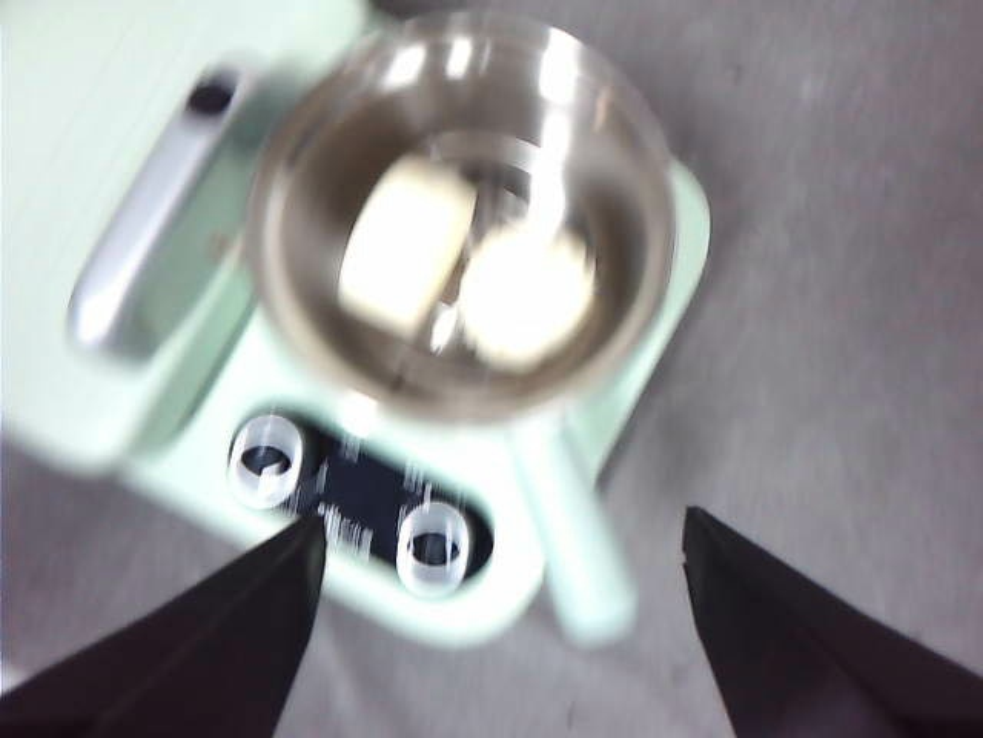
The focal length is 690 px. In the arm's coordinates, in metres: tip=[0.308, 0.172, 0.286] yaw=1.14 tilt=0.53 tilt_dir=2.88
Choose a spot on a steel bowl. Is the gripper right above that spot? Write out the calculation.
Steel bowl: at (307, 208)
Spot straight below the gripper: (538, 502)
Error right in the picture: about -0.083 m
Error up in the picture: about 0.105 m
Picture right, in the arm's axes = (cos(yaw), sin(yaw)) = (cos(1.14), sin(1.14)) = (0.418, 0.909)
Picture up, in the arm's axes = (-sin(yaw), cos(yaw)) = (-0.909, 0.418)
Move = error right * picture right + error up * picture up = -0.083 * (0.418, 0.909) + 0.105 * (-0.909, 0.418) = (-0.130, -0.032) m
Target = tip + move = (0.308, 0.172) + (-0.130, -0.032) = (0.178, 0.140) m
Length of the move = sqrt((-0.130)^2 + (-0.032)^2) = 0.134 m
Lined up (within 0.02 m)? 0.134 >= 0.02, so no
